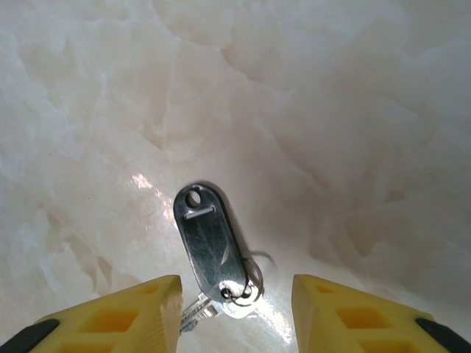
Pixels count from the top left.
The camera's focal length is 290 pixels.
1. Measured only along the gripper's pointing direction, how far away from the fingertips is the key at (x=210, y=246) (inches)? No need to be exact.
Still 1 inch.
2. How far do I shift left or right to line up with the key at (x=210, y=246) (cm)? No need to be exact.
1 centimeter to the left.
